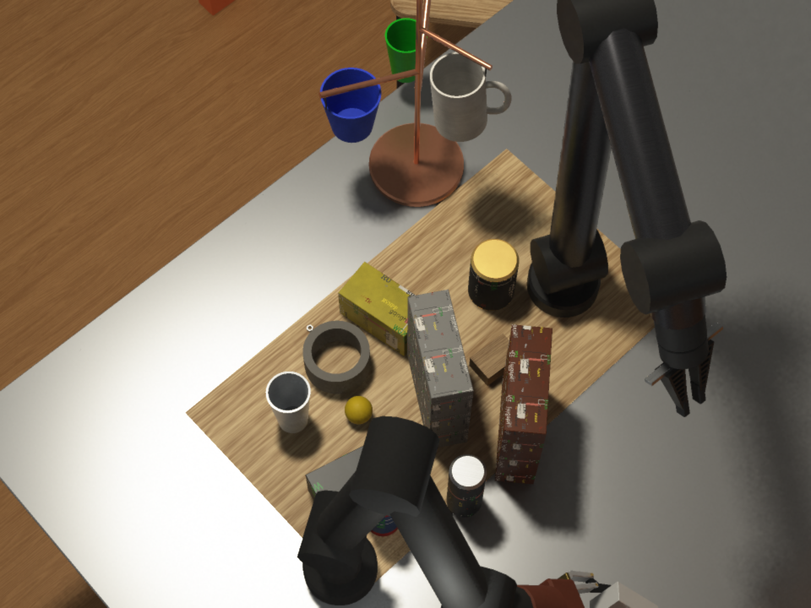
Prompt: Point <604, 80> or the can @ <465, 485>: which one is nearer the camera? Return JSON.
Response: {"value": "point <604, 80>"}

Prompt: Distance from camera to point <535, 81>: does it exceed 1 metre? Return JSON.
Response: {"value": true}

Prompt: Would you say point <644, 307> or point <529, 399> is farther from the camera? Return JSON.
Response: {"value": "point <529, 399>"}

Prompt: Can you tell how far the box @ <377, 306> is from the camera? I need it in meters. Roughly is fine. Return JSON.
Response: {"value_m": 2.2}

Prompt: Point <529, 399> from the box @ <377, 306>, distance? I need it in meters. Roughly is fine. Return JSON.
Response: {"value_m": 0.3}

